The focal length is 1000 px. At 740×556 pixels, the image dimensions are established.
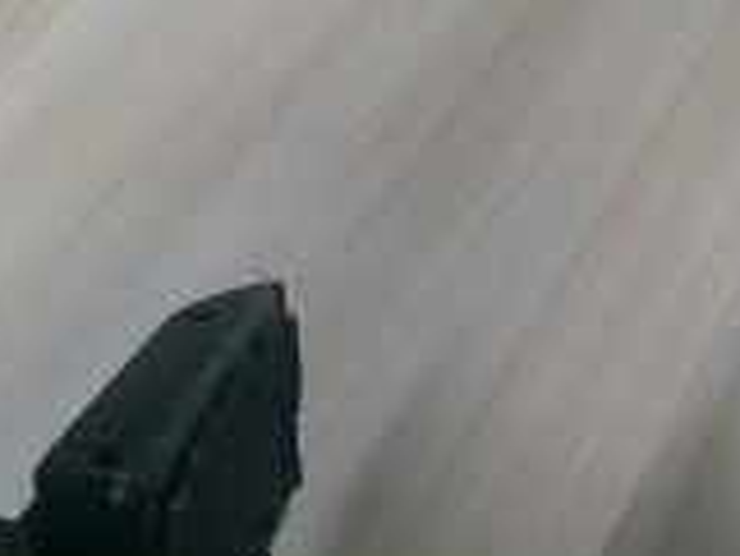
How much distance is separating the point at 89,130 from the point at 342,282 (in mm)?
43

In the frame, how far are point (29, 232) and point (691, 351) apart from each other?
92 mm

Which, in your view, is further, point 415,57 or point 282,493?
point 415,57

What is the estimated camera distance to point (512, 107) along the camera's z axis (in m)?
0.14

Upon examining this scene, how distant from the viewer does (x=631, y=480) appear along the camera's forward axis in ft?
0.41

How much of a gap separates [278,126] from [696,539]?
8.1cm

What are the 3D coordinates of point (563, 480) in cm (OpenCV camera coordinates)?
(2.5, 2.6, 12.7)

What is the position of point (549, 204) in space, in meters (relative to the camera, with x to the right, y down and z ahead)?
(0.026, -0.010, 0.139)

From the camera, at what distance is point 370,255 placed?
13.9 cm

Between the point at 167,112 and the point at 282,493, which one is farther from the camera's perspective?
the point at 167,112

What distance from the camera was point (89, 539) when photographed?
0.07m

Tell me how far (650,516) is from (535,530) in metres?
0.01

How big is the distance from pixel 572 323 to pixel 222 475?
6.7 centimetres

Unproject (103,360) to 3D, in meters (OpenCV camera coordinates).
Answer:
(-0.035, 0.011, 0.138)

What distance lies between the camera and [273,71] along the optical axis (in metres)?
0.15

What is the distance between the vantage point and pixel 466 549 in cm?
12.5

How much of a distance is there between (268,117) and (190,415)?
0.259ft

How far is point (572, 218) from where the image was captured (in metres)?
0.14

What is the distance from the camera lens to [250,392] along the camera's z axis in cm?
8.7

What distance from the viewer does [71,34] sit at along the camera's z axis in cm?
15.5
